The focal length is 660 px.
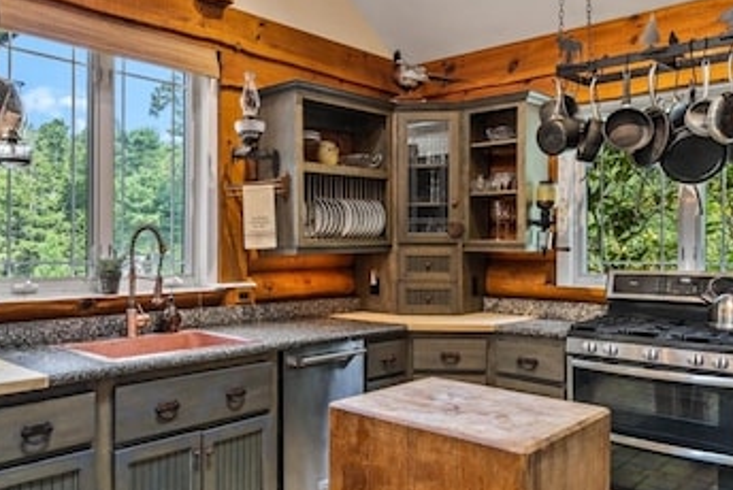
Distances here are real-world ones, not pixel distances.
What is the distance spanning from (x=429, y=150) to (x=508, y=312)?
1106 mm

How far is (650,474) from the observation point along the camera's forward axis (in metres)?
3.25

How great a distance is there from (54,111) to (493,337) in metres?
2.48

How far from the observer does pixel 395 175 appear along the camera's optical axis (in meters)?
4.02

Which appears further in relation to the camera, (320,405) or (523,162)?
(523,162)

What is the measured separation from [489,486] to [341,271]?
99.6 inches

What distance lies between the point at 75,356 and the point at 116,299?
0.56 m

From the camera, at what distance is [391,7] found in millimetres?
4292

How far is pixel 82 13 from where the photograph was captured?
2.74 m

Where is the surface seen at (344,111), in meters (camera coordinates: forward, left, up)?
(3.96, 0.15, 0.80)

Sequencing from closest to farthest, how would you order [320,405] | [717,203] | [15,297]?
[15,297] → [320,405] → [717,203]

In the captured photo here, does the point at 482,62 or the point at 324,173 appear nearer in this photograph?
the point at 324,173

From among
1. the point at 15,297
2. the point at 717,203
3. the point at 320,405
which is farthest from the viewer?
the point at 717,203

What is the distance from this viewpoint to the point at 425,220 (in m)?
4.06

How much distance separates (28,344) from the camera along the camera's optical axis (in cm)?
249

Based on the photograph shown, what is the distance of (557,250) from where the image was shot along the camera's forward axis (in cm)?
409

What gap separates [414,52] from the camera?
4587mm

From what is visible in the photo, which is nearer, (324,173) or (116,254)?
(116,254)

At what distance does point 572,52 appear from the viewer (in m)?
3.30

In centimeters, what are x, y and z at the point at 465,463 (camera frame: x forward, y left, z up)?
(175, -24, -56)

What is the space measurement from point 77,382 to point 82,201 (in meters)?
1.08

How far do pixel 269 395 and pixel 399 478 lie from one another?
42.3 inches

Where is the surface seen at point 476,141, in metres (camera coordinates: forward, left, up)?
(4.08, -0.62, 0.61)
